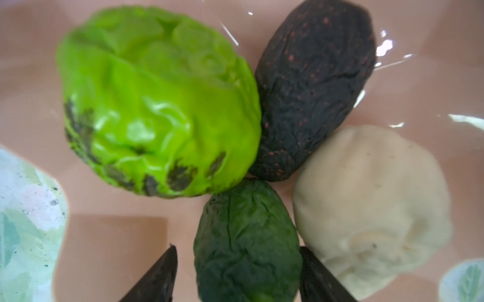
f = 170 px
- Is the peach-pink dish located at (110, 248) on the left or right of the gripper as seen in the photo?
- left
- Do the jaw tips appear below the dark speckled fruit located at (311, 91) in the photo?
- yes
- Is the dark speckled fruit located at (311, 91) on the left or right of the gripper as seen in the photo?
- right
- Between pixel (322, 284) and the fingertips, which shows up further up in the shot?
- the fingertips
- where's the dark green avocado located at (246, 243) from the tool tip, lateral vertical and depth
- right 0.003 metres, up 0.025 metres and back 0.013 metres
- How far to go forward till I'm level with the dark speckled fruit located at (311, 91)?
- approx. 0.010 metres
